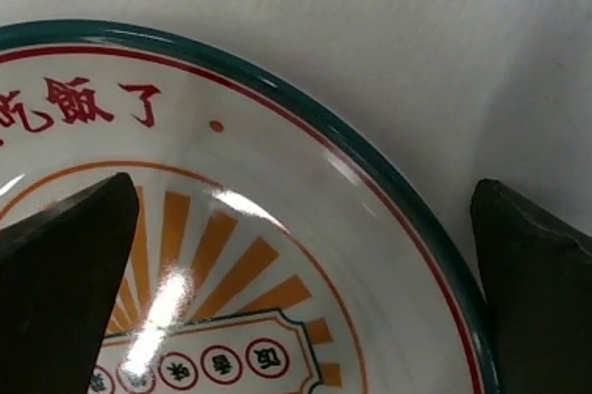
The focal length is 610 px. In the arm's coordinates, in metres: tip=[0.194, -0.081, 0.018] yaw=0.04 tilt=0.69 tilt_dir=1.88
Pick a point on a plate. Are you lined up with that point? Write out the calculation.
Plate: at (294, 344)
Spot straight below the gripper: (302, 194)
Gap right in the picture ≈ -0.002 m
Gap up in the picture ≈ -0.041 m
Picture right, in the arm's axes = (cos(yaw), sin(yaw)) = (cos(0.04), sin(0.04)) = (0.999, 0.040)
Picture up, in the arm's axes = (-sin(yaw), cos(yaw)) = (-0.040, 0.999)
Move = gap right × picture right + gap up × picture up = -0.002 × (0.999, 0.040) + (-0.041) × (-0.040, 0.999) = (0.000, -0.041) m
Goal = tip + move = (0.194, -0.081) + (0.000, -0.041) = (0.194, -0.122) m
Distance to move = √(0.000² + (-0.041)²) = 0.041 m
Lined up (within 0.02 m)? 0.041 ≥ 0.02, so no
